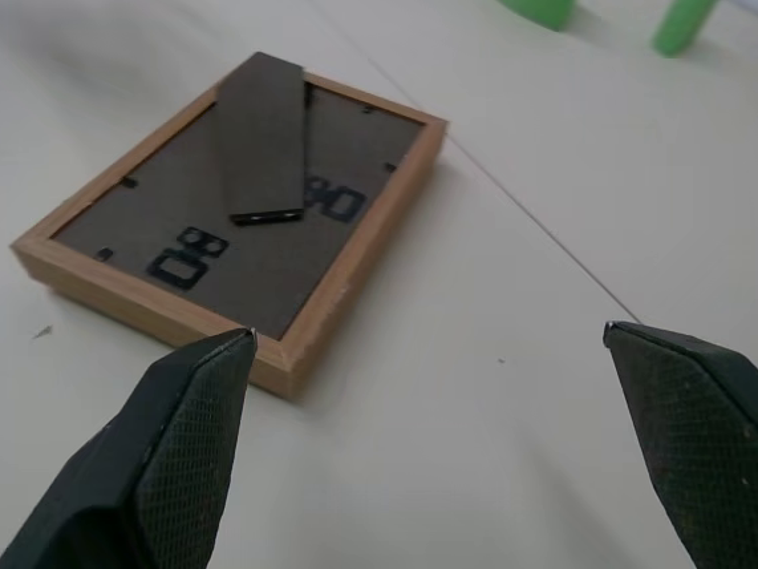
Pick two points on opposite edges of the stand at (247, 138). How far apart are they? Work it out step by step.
Real size ≈ 4.1 cm
Edge pixels: (214, 138), (304, 139)
Size in the image = √((304 − 214)² + (139 − 138)²) = 90 px
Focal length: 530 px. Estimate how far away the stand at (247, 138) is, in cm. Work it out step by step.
Distance from the camera = focal length × real size / size in the image = 530 × 4.1 / 90 = 24.1 cm
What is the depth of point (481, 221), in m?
0.269
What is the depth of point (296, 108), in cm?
25.7
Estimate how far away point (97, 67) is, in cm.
29.8
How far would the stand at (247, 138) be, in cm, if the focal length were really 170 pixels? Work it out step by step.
Distance from the camera = focal length × real size / size in the image = 170 × 4.1 / 90 = 7.7 cm
